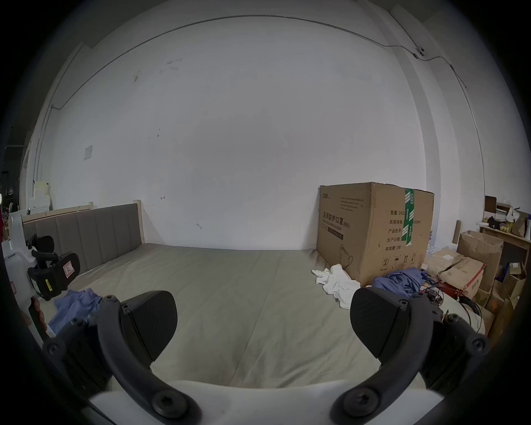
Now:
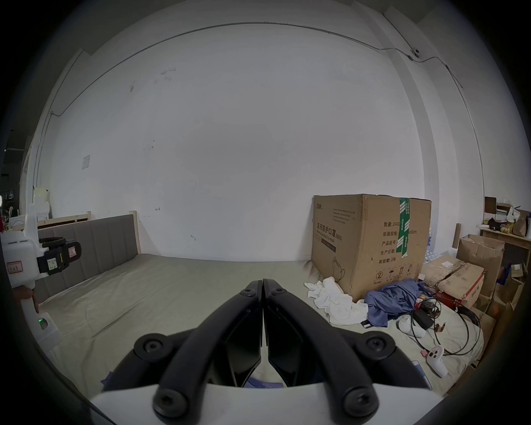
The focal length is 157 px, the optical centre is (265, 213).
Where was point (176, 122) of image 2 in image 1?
[182, 111]
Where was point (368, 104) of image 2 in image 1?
[373, 99]
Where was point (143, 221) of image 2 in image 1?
[147, 210]
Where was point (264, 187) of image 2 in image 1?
[271, 176]
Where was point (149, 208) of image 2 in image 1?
[154, 197]
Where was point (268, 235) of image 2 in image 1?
[274, 224]
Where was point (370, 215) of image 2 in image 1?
[378, 202]
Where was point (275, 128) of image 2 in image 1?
[282, 118]
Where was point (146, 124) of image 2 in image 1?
[151, 113]
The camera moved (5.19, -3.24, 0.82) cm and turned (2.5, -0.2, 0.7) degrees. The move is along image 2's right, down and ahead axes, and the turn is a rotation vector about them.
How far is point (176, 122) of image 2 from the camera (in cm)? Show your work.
Match in image 1: (182, 111)
Lens distortion: too large to triangulate
Estimated depth ≈ 105.6 cm
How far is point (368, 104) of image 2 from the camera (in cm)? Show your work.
Match in image 1: (373, 99)
Lens distortion: too large to triangulate
Estimated depth ≈ 105.6 cm
